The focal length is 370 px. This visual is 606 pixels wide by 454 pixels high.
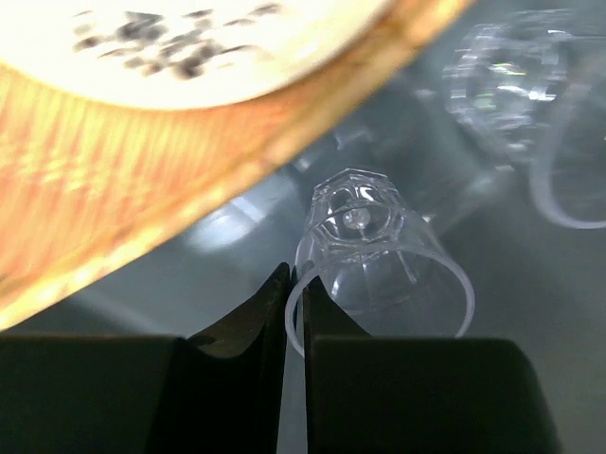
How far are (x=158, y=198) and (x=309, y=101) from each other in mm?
58

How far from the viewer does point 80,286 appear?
11.5cm

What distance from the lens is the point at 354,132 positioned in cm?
16.4

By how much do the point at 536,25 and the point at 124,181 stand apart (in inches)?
6.61

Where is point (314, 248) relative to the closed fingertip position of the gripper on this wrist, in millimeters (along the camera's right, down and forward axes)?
(7, -9, 5)

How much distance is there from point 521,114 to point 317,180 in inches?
3.79

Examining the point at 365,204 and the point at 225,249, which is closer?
the point at 365,204

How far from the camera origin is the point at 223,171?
12.2 cm

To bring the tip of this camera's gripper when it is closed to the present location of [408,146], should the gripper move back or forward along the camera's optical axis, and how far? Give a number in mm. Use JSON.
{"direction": "forward", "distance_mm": 23}

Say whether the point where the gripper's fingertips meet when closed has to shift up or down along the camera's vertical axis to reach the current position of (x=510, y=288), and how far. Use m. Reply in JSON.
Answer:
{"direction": "down", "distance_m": 0.024}

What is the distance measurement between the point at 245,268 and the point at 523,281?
0.182 meters

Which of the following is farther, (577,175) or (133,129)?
(577,175)

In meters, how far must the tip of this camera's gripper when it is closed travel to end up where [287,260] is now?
0.050

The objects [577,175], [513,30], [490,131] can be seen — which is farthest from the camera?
[577,175]

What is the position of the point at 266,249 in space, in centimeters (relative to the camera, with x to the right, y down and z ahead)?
(-2.3, 1.3, 19.4)

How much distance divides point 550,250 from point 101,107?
0.826 feet

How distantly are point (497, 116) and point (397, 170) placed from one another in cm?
5.0

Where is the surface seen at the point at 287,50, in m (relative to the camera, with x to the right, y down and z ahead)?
(-0.007, -0.052, 0.111)

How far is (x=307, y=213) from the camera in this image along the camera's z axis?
184 millimetres

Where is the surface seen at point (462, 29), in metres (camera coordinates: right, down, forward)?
(0.060, -0.077, 0.146)

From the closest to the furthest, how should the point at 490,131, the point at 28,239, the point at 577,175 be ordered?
1. the point at 28,239
2. the point at 490,131
3. the point at 577,175

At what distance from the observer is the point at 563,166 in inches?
7.36

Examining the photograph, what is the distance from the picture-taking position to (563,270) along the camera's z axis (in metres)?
0.244

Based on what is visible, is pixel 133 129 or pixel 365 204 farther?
pixel 365 204

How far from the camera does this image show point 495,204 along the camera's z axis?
19.9cm

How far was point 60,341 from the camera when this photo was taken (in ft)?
0.111

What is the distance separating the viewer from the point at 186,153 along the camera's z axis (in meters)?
0.123
